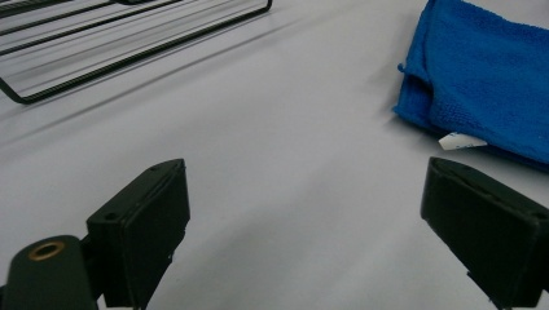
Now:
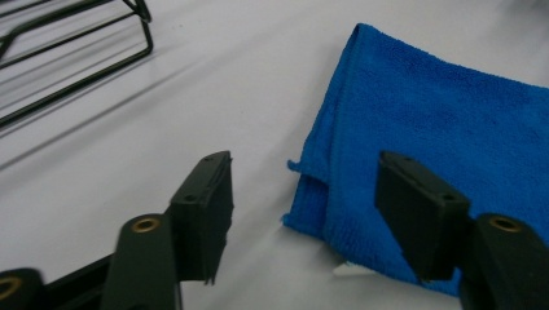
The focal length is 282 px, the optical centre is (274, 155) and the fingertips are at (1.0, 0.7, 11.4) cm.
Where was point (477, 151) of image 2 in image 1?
[547, 81]
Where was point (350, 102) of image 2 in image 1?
[434, 42]
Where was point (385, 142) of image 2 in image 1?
[466, 70]
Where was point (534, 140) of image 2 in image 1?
out of view
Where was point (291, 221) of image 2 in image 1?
[400, 110]
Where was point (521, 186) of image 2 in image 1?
out of view
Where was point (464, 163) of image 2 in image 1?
[536, 87]
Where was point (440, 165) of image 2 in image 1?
[516, 87]
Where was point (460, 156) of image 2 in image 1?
[532, 83]
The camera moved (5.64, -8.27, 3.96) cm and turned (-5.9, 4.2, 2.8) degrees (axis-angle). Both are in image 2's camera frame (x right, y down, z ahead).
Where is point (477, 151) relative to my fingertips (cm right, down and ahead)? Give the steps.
Same point in image 1: (547, 81)
Lens distortion: small
With the camera's turn undone = (547, 81) rotated by (5.9, -4.2, -2.8) degrees = (513, 42)
Parallax in y = 42 - 151 = -109 px
Pixels from centre = 42 - 155 = -113 px
Depth = (focal length * move down - pixels from centre * move ahead) / parallax = (282 * (-8.27) - (-113) * 3.96) / (-109) = (-2332.14 - (-447.48)) / (-109) = -1884.66 / (-109) = 17.3 cm
Right of the camera = (x - centre x) * depth / focal length = (477 - 274) * 17.3 / 282 = 12.5 cm
Down from the camera = (y - centre y) * depth / focal length = (151 - 155) * 17.3 / 282 = -0.2 cm
From the fingertips = (right, down, depth) - fingertips = (12.5, -0.2, 17.3) - (1.0, 0.7, 11.4) = (11.5, -0.9, 5.9) cm
Between the fingers? no
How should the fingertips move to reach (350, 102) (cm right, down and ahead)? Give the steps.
Same point in image 1: (434, 42)
Lens distortion: small
With the camera's turn undone = (434, 42) rotated by (5.9, -4.2, -2.8) degrees = (408, 4)
Parallax in y = 4 - 102 = -98 px
Pixels from centre = 4 - 155 = -151 px
Depth = (focal length * move down - pixels from centre * move ahead) / parallax = (282 * (-8.27) - (-151) * 3.96) / (-98) = (-2332.14 - (-597.96)) / (-98) = -1734.18 / (-98) = 17.7 cm
Right of the camera = (x - centre x) * depth / focal length = (350 - 274) * 17.7 / 282 = 4.8 cm
Down from the camera = (y - centre y) * depth / focal length = (102 - 155) * 17.7 / 282 = -3.3 cm
From the fingertips = (right, down, depth) - fingertips = (4.8, -3.3, 17.7) - (1.0, 0.7, 11.4) = (3.8, -4.0, 6.3) cm
Between the fingers? no
